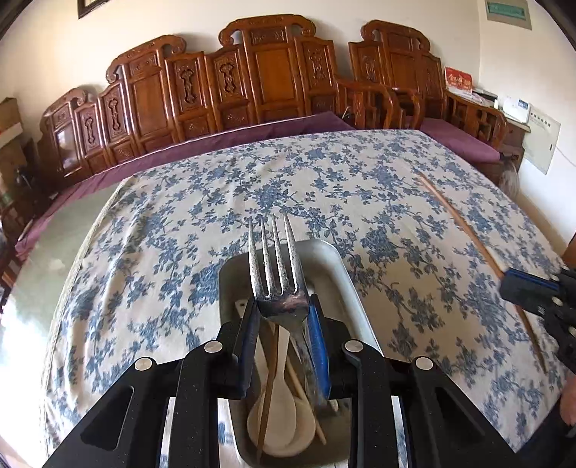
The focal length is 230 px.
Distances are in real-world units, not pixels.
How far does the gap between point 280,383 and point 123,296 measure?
0.26m

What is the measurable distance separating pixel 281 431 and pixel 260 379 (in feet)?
0.17

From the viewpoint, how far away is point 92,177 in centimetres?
104.7

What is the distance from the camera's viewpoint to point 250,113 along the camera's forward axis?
3.720 ft

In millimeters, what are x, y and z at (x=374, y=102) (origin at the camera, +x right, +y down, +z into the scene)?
(361, -547, 816)

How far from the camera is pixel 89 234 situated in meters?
0.40

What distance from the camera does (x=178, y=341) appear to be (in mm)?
225

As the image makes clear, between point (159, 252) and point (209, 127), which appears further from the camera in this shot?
point (209, 127)

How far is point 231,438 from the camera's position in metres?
0.15

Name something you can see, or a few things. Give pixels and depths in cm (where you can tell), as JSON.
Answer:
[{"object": "metal fork", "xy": [285, 307], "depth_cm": 12.3}, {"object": "bare glass strip", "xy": [37, 258]}, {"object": "grey metal tray", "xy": [345, 274], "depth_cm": 21.7}, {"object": "white spoons", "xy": [280, 415], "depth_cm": 14.9}]

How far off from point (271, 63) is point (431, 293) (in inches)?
50.38

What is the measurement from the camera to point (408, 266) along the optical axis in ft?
0.90

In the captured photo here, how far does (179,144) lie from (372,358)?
128.0cm

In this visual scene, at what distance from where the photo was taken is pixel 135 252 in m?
0.34

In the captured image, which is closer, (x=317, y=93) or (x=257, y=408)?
(x=257, y=408)

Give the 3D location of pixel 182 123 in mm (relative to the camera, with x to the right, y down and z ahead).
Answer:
(-574, -612, 1091)

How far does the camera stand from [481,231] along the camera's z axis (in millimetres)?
305

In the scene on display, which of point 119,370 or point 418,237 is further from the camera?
point 418,237
